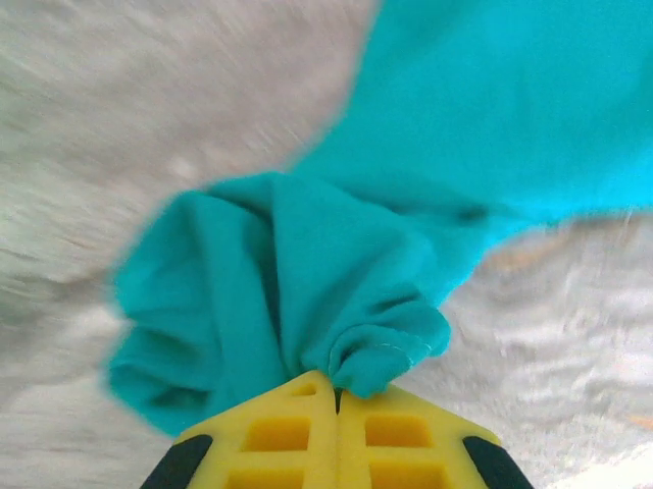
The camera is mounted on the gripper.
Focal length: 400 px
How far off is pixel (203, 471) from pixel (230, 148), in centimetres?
~16.8 centimetres.
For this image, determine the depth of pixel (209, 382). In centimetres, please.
~16.6 centimetres.
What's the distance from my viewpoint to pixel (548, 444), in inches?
~6.2 inches.
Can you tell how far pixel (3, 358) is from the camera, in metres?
~0.195 metres.
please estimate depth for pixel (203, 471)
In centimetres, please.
~5.5 centimetres.
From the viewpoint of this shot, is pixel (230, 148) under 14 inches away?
Yes.
